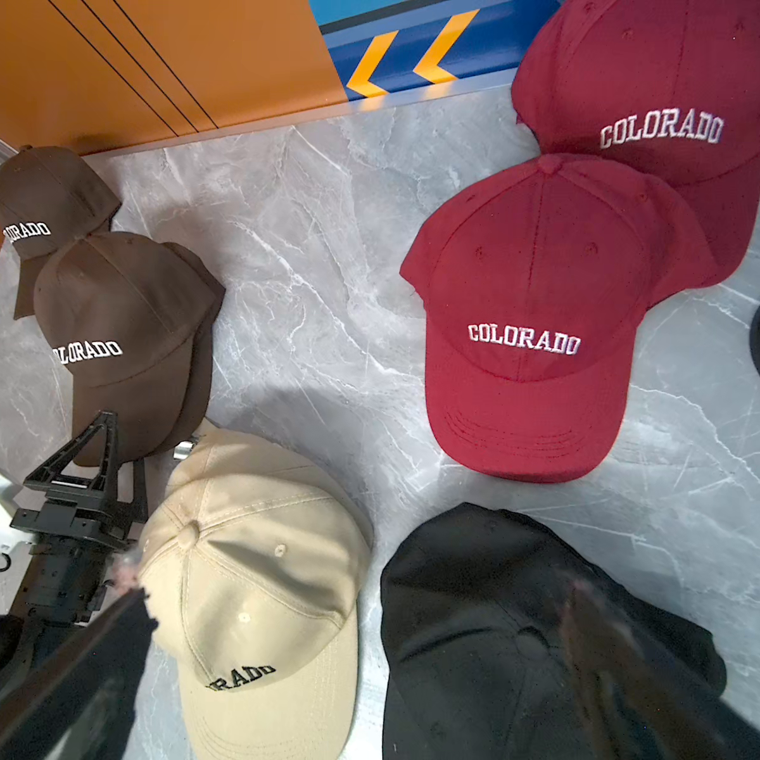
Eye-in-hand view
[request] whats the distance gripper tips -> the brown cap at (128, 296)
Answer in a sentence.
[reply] It's 43cm.
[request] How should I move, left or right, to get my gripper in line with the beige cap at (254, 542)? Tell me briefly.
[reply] Easy: left.
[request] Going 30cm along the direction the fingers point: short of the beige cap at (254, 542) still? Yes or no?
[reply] no
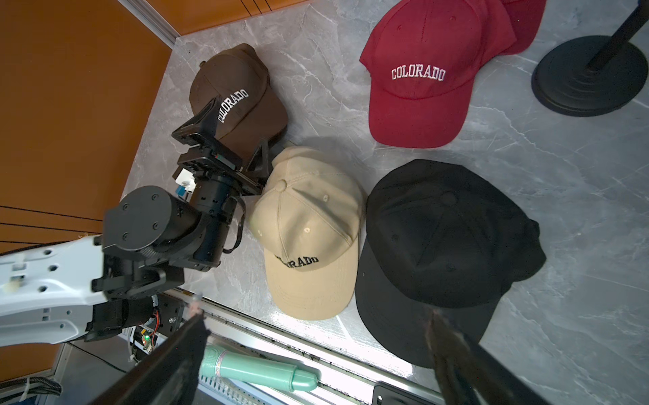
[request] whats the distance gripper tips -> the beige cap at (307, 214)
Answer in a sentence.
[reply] It's 21cm.
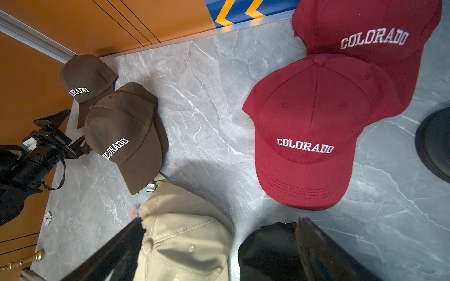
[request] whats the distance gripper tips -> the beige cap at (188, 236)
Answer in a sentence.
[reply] It's 18cm.
